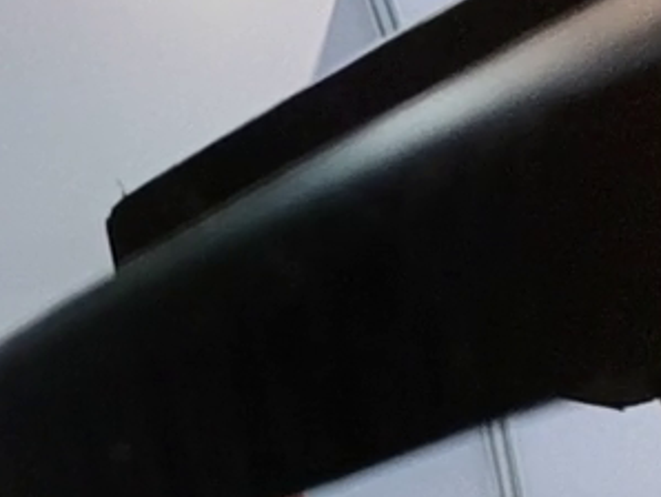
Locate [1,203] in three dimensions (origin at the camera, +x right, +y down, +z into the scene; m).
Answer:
(-0.296, -0.044, 0.635)

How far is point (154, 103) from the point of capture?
77.5 centimetres

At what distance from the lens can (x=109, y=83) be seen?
2.438ft

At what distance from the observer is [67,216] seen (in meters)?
0.68

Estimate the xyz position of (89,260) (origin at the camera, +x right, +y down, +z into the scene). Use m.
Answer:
(-0.226, 0.011, 0.684)

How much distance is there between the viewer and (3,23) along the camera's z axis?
67.2cm

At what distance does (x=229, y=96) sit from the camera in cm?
84.7

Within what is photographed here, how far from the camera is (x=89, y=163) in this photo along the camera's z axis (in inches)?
27.86

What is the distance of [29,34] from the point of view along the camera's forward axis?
69.1 centimetres

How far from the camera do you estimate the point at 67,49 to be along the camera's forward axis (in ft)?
2.35

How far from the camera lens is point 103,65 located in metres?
0.74
